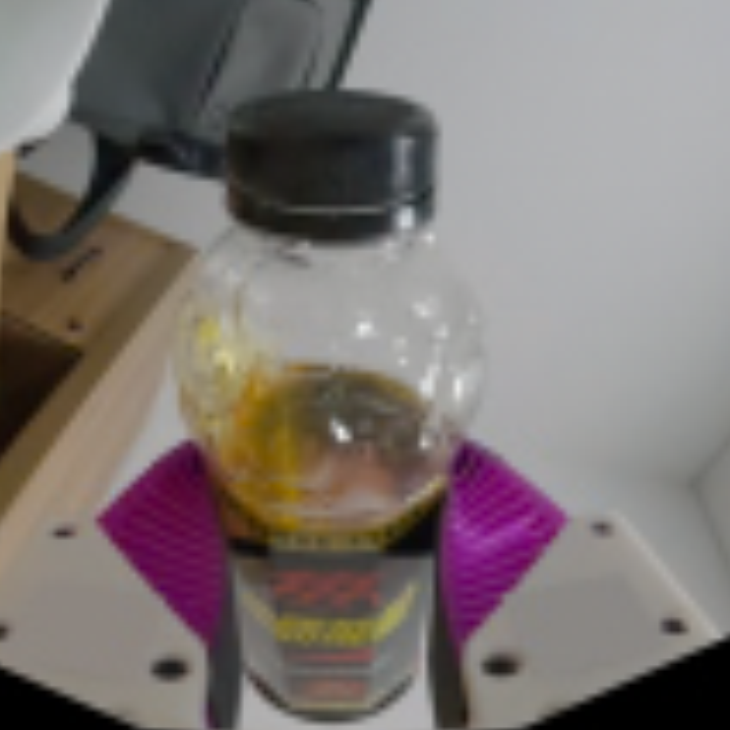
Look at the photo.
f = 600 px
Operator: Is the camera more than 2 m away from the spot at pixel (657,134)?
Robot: nope
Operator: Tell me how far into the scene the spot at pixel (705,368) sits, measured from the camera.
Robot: 1.72 m
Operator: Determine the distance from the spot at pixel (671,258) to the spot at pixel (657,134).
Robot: 0.36 m
